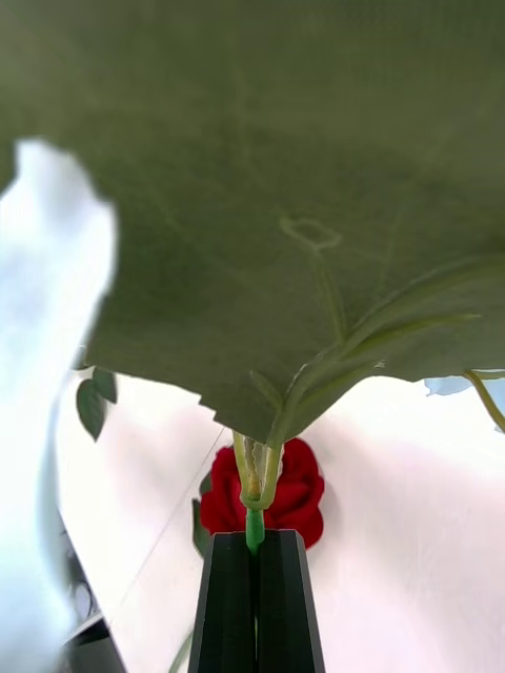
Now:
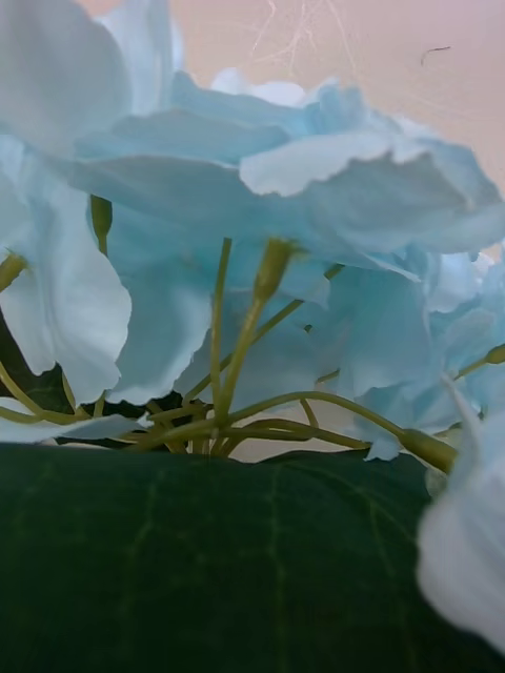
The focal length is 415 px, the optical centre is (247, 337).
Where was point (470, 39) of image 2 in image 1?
out of view
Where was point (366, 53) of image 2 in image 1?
out of view
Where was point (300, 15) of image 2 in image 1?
out of view
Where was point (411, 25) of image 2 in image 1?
out of view
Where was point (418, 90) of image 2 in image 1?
out of view
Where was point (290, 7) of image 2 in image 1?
out of view
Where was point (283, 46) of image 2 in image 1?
out of view
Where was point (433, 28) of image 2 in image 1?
out of view
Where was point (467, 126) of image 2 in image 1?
out of view
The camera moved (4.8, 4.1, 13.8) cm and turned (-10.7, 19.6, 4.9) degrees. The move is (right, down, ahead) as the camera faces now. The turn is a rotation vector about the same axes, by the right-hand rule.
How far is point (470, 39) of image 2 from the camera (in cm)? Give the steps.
Same point in image 1: out of view, so can't triangulate
Depth by eye ≈ 10.5 cm
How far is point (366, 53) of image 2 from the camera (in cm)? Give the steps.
Same point in image 1: out of view, so can't triangulate
Depth by eye ≈ 11.4 cm
